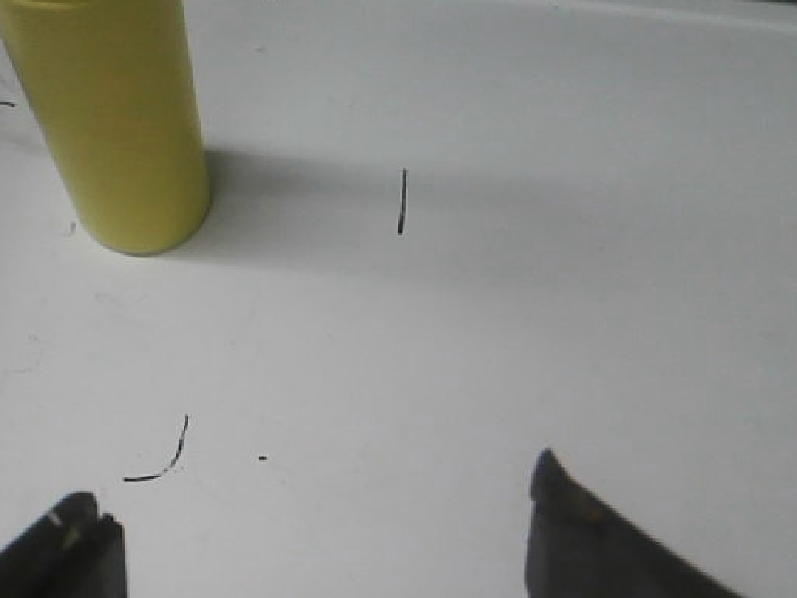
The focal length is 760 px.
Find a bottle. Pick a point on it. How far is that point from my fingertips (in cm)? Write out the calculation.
Where the fingertips would meet: at (325, 543), depth ≈ 11.7 cm
Bottle: at (111, 115), depth ≈ 26.9 cm
Forward = object depth - fingertip depth = 26.9 - 11.7 = 15.2 cm
Right of the fingertips ≈ -7.1 cm
Down from the fingertips ≈ -10.9 cm
Total distance = √(forward² + right² + down²) = √(15.2² + (-7.1)² + (-10.9)²) = 20.0 cm
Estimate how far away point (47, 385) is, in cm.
32.4
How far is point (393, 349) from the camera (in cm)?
33.5
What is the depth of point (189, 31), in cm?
41.5
